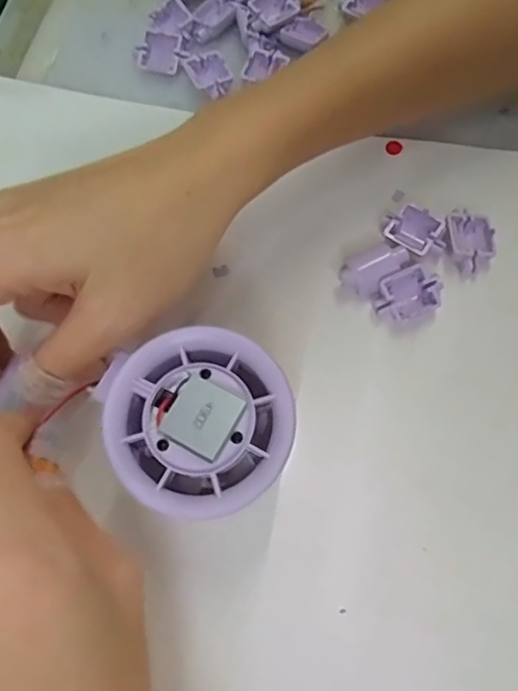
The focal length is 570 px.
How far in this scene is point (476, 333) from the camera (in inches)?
9.23

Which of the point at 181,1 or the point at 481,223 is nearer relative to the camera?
the point at 481,223

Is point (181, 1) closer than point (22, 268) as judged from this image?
No

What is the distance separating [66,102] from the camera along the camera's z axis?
0.926ft

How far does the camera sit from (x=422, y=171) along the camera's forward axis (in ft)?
0.848

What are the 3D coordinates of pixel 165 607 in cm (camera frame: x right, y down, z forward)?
(-3.3, 9.3, 21.2)

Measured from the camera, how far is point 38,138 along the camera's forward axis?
280mm

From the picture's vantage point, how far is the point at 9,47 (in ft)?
1.023

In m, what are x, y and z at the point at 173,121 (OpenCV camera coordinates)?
(-0.043, -0.113, 0.283)

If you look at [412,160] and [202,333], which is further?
[412,160]

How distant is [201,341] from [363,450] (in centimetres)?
8.5

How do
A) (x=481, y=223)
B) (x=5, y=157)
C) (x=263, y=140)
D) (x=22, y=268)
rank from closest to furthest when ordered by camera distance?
1. (x=22, y=268)
2. (x=263, y=140)
3. (x=481, y=223)
4. (x=5, y=157)

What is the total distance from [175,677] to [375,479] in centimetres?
9.9

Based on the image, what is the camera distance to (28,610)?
12.9 cm

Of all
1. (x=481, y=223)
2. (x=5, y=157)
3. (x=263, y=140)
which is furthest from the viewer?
(x=5, y=157)

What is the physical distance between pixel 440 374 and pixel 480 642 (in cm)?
9.6

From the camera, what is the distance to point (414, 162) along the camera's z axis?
260mm

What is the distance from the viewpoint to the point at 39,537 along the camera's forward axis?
136 mm

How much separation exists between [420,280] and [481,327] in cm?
3.1

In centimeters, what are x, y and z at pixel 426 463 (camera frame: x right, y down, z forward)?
(6.6, 4.6, 22.6)

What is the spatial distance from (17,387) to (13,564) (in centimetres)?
7.9

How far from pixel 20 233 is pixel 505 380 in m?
0.185

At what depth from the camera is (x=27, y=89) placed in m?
0.280
